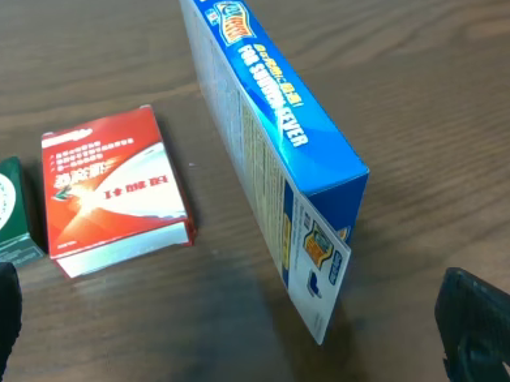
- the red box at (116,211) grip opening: 7.0 centimetres
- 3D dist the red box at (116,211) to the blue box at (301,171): 11.8 centimetres
